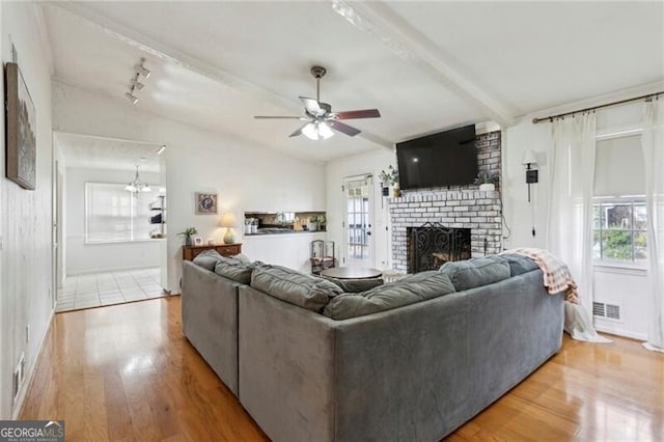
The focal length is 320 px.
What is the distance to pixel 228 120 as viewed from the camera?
5387 mm

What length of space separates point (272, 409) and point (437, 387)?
0.88 m

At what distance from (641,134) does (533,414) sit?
297cm

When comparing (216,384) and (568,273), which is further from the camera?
(568,273)

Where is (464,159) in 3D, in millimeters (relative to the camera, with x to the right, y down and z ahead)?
(1864, -870, 4559)

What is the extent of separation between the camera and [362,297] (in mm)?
1592

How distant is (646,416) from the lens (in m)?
2.02

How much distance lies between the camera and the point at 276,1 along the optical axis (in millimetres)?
2584

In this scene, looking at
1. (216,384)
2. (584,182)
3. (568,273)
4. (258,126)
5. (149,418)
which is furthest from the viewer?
(258,126)

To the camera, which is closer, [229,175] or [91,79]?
[91,79]

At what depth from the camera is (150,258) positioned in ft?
27.1

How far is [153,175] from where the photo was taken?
27.1 feet

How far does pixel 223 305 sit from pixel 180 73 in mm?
3128

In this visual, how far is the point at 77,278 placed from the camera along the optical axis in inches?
266

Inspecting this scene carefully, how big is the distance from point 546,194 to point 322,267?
4.44 meters

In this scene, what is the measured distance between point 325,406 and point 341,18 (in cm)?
284

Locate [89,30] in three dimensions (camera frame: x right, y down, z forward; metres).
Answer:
(-2.49, -1.96, 3.33)

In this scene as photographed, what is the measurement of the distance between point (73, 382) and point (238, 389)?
142 centimetres

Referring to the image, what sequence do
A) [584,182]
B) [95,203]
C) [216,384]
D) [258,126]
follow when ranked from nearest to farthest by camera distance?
1. [216,384]
2. [584,182]
3. [258,126]
4. [95,203]

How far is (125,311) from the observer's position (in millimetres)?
4387

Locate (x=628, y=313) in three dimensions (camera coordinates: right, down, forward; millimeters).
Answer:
(3053, 957, 3334)

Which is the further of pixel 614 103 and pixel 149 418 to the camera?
pixel 614 103

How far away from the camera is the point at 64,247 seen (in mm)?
6699
